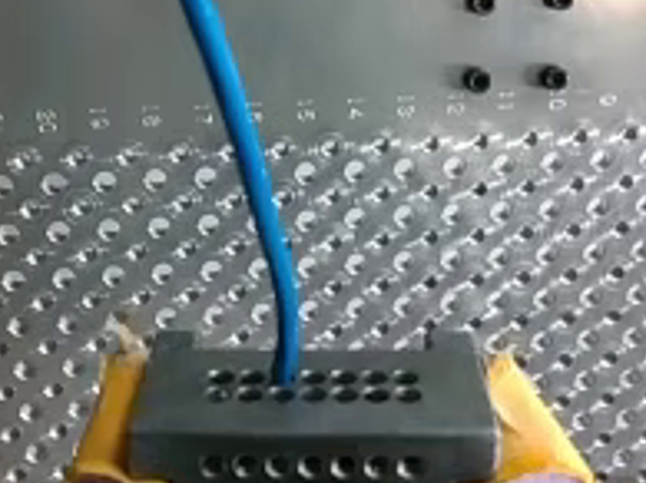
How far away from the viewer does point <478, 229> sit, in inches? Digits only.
16.4
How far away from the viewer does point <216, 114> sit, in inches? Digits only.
15.2
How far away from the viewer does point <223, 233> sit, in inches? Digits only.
15.9
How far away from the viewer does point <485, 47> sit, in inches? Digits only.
15.3
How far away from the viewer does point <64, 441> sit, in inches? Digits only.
16.8
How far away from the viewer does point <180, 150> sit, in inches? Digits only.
15.5
